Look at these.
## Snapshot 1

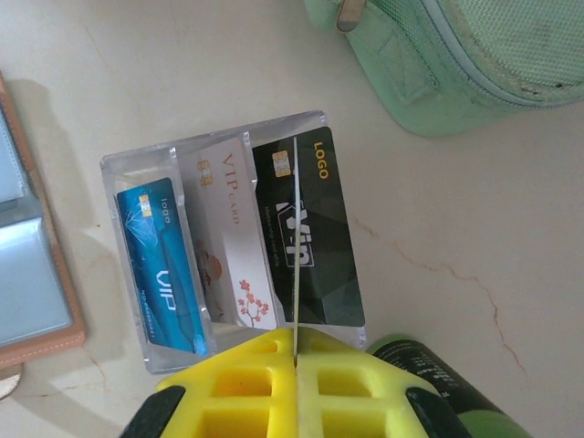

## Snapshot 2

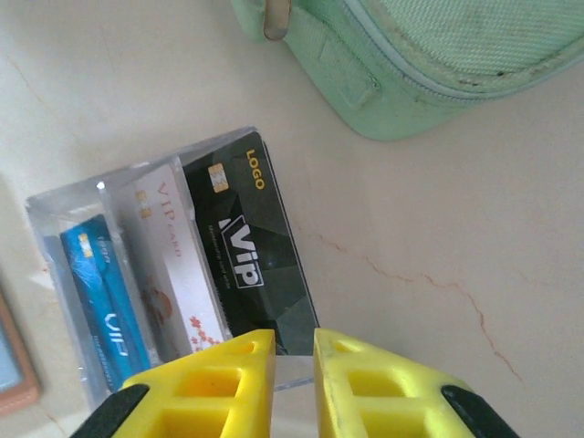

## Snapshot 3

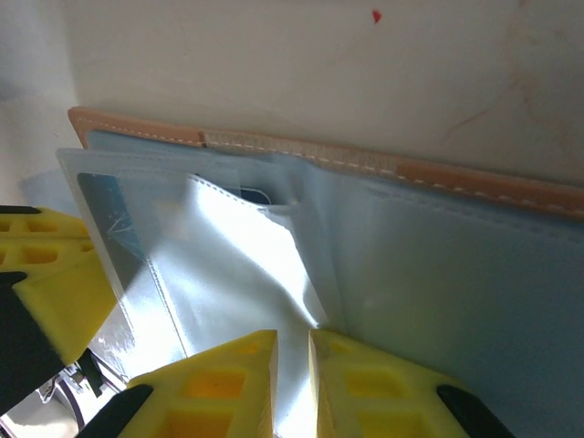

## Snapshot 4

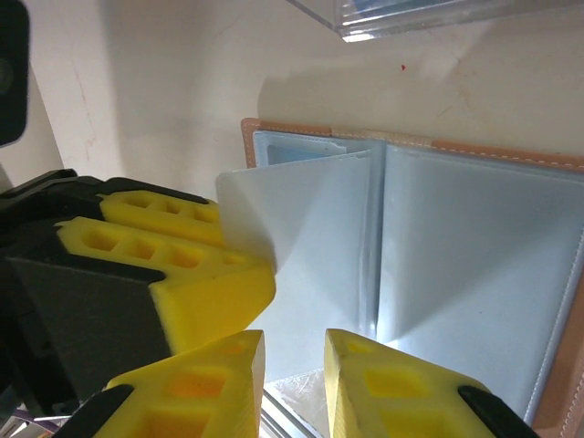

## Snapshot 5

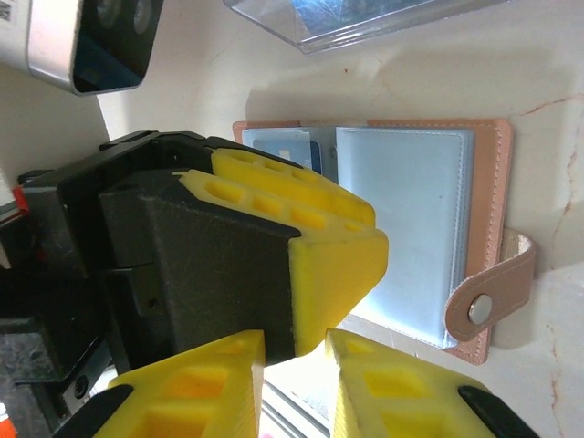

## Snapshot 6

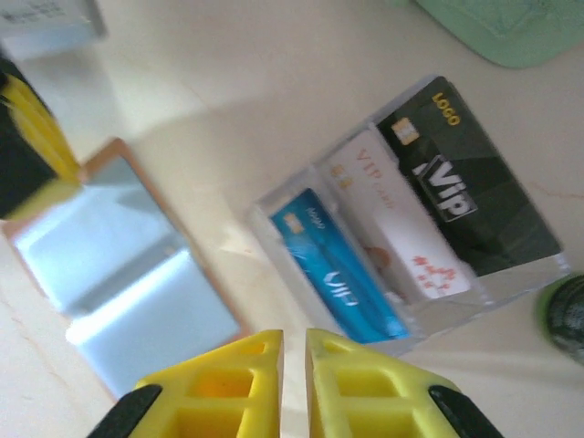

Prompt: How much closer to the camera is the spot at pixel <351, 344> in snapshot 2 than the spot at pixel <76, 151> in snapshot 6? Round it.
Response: 0.16 m

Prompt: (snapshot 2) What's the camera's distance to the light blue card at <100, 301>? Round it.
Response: 0.17 m

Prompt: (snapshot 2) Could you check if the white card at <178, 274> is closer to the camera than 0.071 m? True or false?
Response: False

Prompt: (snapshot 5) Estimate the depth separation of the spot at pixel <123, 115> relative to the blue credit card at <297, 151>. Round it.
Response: 0.18 m

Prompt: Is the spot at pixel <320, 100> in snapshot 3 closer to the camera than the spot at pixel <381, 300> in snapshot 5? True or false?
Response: True

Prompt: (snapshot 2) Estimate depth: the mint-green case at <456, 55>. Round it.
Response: 0.11 m

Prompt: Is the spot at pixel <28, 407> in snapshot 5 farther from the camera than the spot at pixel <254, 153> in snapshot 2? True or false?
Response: False

